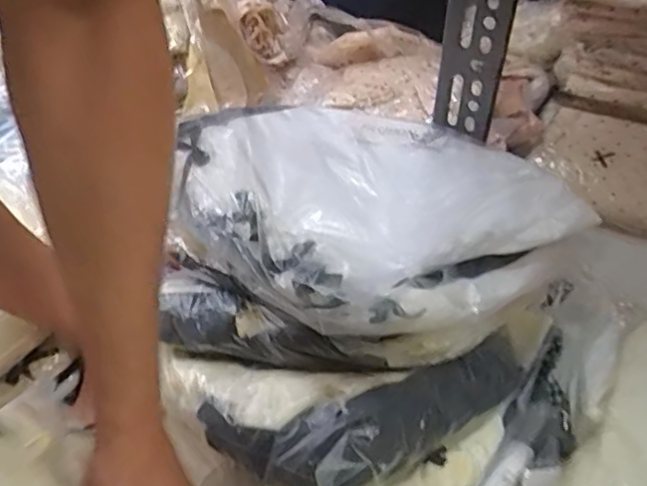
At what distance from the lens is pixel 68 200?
331 mm

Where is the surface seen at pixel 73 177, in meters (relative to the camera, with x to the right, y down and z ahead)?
(-0.136, -0.035, 0.322)

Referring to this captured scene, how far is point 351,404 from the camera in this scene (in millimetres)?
419

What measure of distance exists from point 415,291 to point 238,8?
80.9cm

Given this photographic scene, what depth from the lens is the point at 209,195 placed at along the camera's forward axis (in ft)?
1.730

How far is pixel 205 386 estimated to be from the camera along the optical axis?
512 millimetres

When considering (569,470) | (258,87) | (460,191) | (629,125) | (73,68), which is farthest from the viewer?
(258,87)

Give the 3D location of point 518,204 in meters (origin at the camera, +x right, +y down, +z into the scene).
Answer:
(0.162, -0.032, 0.492)

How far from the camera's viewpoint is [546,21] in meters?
1.185

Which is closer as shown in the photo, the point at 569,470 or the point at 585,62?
the point at 569,470

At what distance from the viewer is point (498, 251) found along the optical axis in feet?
1.541

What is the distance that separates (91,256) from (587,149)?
2.751ft

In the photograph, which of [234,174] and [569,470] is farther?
[234,174]

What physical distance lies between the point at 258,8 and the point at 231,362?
743 mm

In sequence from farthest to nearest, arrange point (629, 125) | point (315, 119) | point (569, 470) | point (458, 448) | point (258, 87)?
point (258, 87) → point (629, 125) → point (315, 119) → point (458, 448) → point (569, 470)

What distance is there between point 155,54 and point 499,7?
0.316 m

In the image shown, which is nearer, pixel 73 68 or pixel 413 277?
pixel 73 68

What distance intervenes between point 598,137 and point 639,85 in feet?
0.314

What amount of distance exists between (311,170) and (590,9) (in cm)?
73.5

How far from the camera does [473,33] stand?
0.524 m

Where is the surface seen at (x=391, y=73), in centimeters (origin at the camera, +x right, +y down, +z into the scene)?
(9.7, -24.2, 84.3)

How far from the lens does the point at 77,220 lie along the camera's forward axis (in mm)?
331

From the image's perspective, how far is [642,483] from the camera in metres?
0.372
